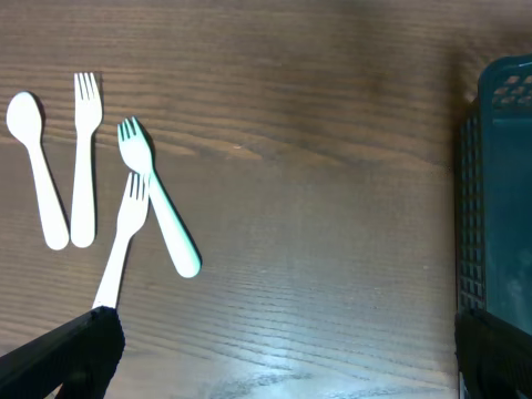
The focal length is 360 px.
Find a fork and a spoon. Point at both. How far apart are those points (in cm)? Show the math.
Fork: at (88, 101), depth ~ 34.6 cm
Spoon: at (23, 121), depth ~ 34.9 cm
Offset in the image plane ~ 6.8 cm
Depth offset = 34.9 - 34.6 = 0.3 cm
Straight-line distance = sqrt(offset in the image plane**2 + depth offset**2) = sqrt(6.8**2 + 0.3**2) = 6.8 cm
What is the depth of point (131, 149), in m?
0.34
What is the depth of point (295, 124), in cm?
32.6
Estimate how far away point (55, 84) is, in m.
0.35
